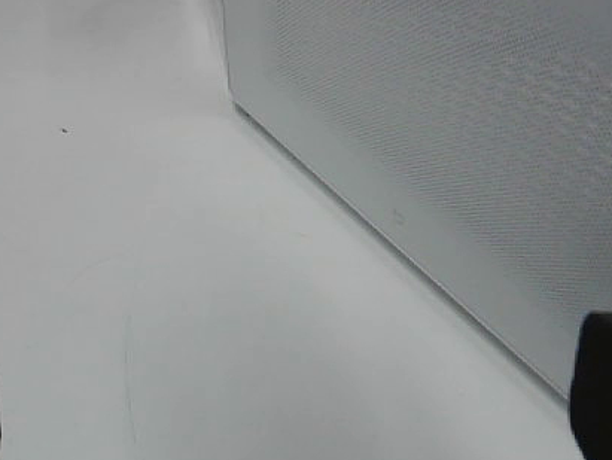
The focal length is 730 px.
Could you estimate how far the surface at (448, 0) is from the camera?
Options: 57.0 inches | 26.6 inches | 12.4 inches
=> 12.4 inches
Where along the depth axis is the surface at (599, 227), counting from the camera?
Options: 22.4 inches | 12.1 inches
=> 12.1 inches
What's the range from the camera to the surface at (465, 416)?
Options: 15.9 inches | 29.7 inches
=> 15.9 inches
Quick one: depth of the surface at (170, 386)?
Options: 16.2 inches | 11.4 inches
=> 16.2 inches
